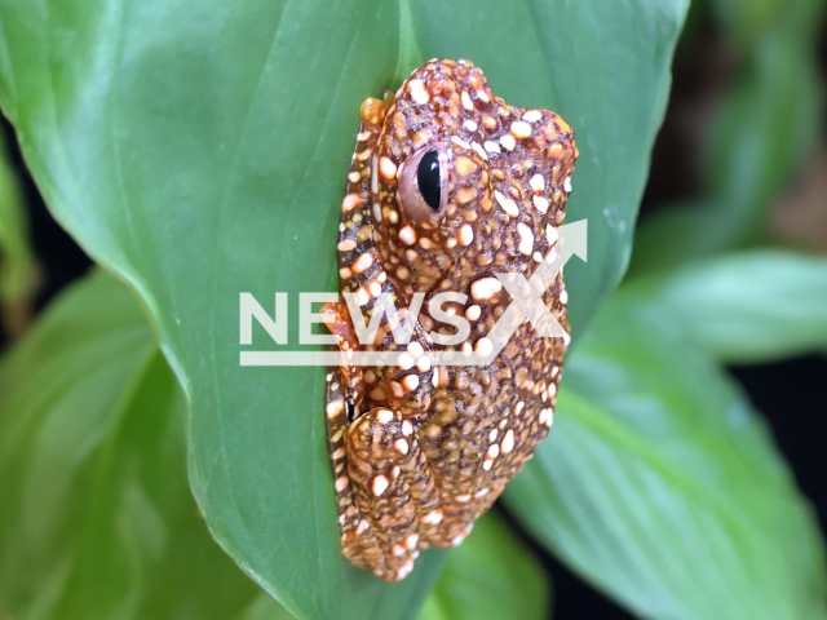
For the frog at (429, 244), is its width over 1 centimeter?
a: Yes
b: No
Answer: a: Yes
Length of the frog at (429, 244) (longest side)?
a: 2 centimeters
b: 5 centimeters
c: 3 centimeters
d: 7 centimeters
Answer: b: 5 centimeters
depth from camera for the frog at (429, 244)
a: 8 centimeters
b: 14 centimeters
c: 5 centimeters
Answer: a: 8 centimeters
